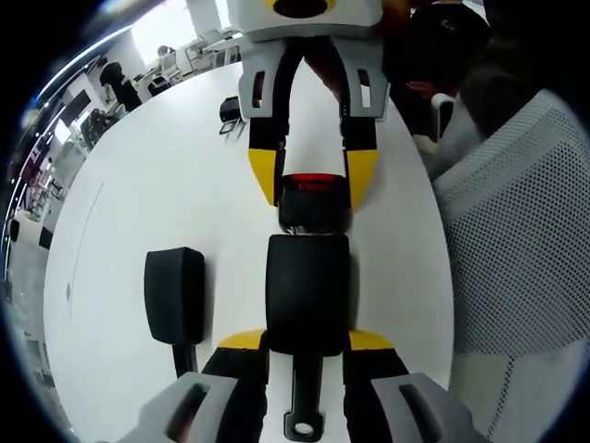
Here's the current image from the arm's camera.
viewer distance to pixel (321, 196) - 13.7 cm
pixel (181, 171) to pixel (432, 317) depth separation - 10.0 cm
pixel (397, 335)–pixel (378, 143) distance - 19.0 cm
